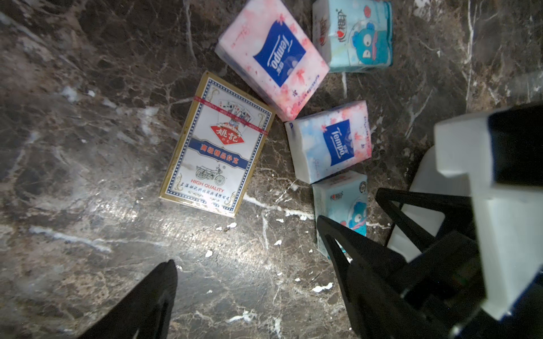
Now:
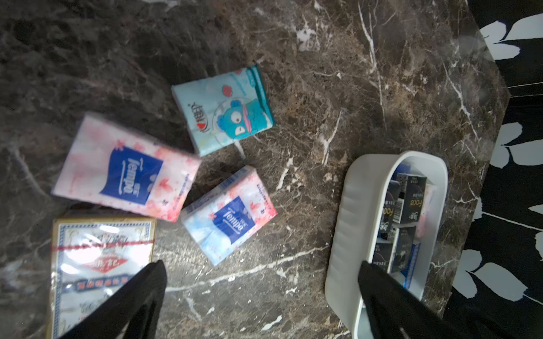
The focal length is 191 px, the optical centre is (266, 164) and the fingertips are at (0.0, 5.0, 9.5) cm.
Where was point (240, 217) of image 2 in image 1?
[344, 142]
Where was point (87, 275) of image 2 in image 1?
[211, 140]
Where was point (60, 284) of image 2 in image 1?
[189, 137]
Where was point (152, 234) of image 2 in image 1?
[268, 127]
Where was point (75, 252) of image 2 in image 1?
[211, 111]
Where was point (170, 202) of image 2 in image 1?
[298, 96]
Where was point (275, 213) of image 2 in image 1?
[370, 155]
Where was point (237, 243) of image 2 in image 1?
[335, 168]
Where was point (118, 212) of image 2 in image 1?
[250, 91]
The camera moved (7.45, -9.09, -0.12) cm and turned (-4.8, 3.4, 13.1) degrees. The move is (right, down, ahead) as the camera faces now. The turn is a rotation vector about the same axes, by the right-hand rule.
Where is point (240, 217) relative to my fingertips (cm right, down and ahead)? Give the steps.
Same point in image 1: (344, 142)
Lens distortion: small
Without the rotation = (344, 142) rotated by (4.8, -3.4, -13.1) degrees = (324, 111)
Shift in y = 111 - 217 = -106 px
Pixels from centre = 111 - 164 = -53 px
Depth = (focal length * move down - pixels from centre * move ahead) / shift = (191 * (-9.09) - (-53) * (-0.12)) / (-106) = (-1736.19 - 6.36) / (-106) = -1742.55 / (-106) = 16.4 cm
Right of the camera: about -2.3 cm
Down from the camera: about 4.3 cm
From the fingertips = (right, down, depth) - fingertips = (-2.3, 4.3, 16.4) - (0.0, 5.0, 9.5) = (-2.3, -0.7, 6.9) cm
Between the fingers? no
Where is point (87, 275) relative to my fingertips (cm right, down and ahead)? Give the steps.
Same point in image 1: (211, 140)
Lens distortion: small
Without the rotation = (211, 140) rotated by (4.8, -3.4, -13.1) degrees = (192, 138)
Shift in y = 138 - 275 = -137 px
Pixels from centre = 138 - 164 = -26 px
Depth = (focal length * move down - pixels from centre * move ahead) / shift = (191 * (-9.09) - (-26) * (-0.12)) / (-137) = (-1736.19 - 3.12) / (-137) = -1739.31 / (-137) = 12.7 cm
Right of the camera: about -11.9 cm
Down from the camera: about 7.0 cm
From the fingertips = (right, down, depth) - fingertips = (-11.9, 7.0, 12.7) - (0.0, 5.0, 9.5) = (-11.9, 2.0, 3.2) cm
Between the fingers? no
